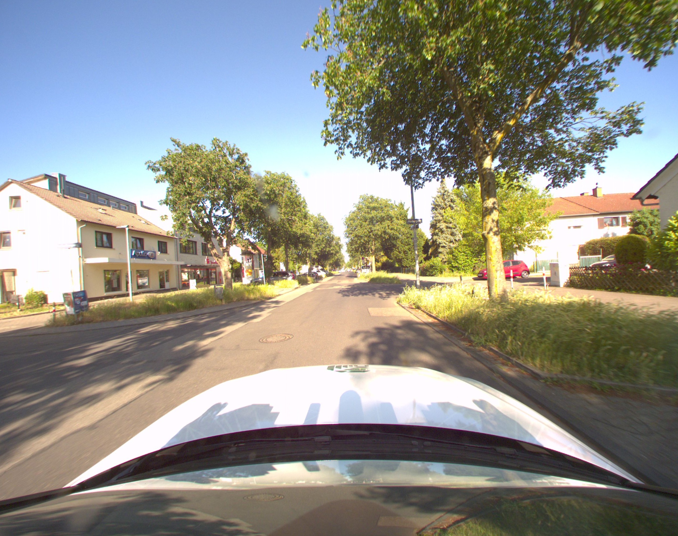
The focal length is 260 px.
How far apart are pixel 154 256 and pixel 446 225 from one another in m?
40.3

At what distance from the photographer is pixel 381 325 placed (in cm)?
689

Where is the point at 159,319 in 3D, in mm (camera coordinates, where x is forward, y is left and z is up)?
(10353, 7081, -2011)

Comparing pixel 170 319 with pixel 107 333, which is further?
pixel 170 319

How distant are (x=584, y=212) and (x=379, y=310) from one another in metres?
31.6

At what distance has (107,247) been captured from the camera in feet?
72.2

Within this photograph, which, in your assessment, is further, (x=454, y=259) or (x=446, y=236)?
(x=446, y=236)

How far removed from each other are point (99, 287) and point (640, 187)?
1306 inches

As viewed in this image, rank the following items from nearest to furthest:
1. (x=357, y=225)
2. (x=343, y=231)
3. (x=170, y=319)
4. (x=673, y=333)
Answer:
(x=673, y=333)
(x=170, y=319)
(x=357, y=225)
(x=343, y=231)

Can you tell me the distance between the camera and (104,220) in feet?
72.8

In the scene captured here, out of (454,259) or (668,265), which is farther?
(454,259)

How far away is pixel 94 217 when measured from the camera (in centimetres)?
2171

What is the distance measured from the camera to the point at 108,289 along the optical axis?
951 inches

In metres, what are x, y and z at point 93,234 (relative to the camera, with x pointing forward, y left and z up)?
(20.69, 19.26, 2.61)

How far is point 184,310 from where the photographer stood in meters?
12.0

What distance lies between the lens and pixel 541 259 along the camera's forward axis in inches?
908

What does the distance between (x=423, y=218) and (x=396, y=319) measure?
224 inches

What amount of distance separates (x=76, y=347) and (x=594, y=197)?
4553 centimetres

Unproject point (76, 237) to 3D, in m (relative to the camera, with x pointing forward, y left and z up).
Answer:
(19.33, 19.23, 2.18)

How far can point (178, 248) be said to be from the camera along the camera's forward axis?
31.6 m

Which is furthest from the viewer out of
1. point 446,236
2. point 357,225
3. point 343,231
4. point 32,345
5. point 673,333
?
point 446,236

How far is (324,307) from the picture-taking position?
34.8ft

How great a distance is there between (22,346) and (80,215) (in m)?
18.6
